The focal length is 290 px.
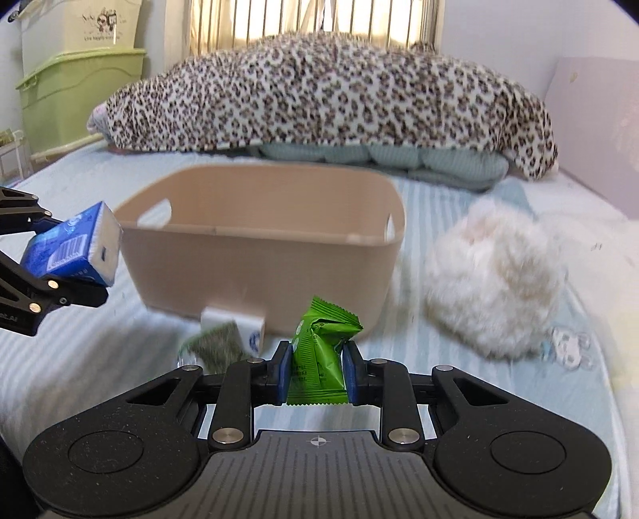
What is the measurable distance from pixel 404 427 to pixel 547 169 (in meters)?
0.847

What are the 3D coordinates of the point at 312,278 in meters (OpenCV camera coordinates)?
(-0.003, -0.001, 0.233)

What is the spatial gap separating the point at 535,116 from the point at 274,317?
2.529 feet

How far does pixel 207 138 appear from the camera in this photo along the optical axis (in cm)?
74.0

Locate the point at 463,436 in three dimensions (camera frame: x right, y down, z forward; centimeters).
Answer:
(3.2, 3.4, 5.4)

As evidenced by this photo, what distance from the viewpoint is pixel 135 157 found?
793mm

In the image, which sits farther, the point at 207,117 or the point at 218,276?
the point at 207,117

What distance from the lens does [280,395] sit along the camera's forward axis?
8.9cm

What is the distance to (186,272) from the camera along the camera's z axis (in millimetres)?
245

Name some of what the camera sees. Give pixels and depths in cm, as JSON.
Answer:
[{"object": "bright green crimped snack sachet", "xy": [320, 351], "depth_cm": 11.7}, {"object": "fluffy white plush toy", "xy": [495, 288], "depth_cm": 25.0}, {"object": "leopard-print blanket", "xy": [320, 91], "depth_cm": 61.6}, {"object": "small white cardboard box", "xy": [239, 319], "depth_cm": 26.1}]

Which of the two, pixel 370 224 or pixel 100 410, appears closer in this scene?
pixel 100 410

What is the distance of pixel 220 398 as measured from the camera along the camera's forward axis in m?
0.073

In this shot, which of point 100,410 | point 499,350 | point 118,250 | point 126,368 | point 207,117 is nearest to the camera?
point 100,410

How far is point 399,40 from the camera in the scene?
1.387m

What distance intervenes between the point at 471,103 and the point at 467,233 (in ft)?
1.478

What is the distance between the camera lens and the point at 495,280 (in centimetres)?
25.2

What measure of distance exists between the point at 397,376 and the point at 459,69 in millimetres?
769

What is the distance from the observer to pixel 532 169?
1.926 ft
